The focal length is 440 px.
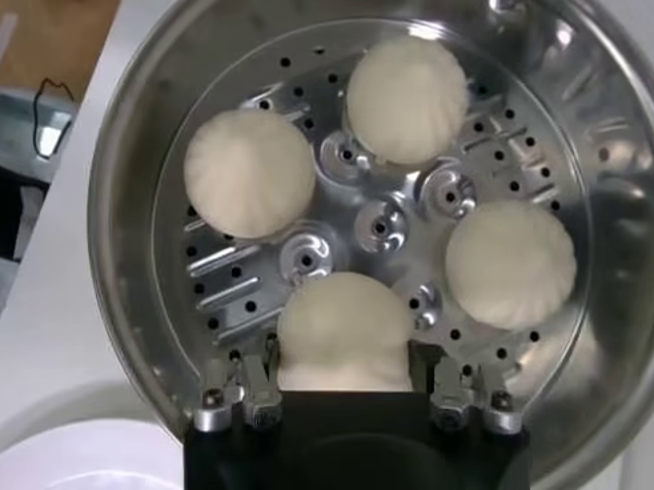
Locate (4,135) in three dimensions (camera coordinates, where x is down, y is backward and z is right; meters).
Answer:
(-0.254, -0.992, -0.746)

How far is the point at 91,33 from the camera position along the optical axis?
124.5 centimetres

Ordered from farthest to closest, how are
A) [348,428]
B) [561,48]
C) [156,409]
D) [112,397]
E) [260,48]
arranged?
[112,397] → [260,48] → [561,48] → [156,409] → [348,428]

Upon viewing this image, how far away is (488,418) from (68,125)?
1.084 metres

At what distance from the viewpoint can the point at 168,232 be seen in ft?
0.869

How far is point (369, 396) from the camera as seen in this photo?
0.155 m

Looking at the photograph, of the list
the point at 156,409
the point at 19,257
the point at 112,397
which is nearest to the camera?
the point at 156,409

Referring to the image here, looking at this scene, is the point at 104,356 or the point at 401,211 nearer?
the point at 401,211

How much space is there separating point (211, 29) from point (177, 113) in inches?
2.00

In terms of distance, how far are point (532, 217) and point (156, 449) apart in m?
0.342

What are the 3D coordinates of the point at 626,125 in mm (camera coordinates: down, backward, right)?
(-63, -230, 158)

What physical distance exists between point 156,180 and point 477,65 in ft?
0.728

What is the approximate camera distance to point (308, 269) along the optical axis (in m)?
0.271

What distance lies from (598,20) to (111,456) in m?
0.459

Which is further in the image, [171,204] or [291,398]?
[171,204]

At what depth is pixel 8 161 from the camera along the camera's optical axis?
3.046 ft

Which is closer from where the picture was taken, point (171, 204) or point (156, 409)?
point (156, 409)

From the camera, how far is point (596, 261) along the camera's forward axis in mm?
274

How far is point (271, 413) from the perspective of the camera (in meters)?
0.141

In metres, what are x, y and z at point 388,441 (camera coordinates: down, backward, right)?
(0.059, -0.131, 0.018)

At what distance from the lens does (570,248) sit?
246 mm

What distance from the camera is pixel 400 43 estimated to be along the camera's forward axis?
0.826 ft

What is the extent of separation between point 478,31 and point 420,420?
0.246m
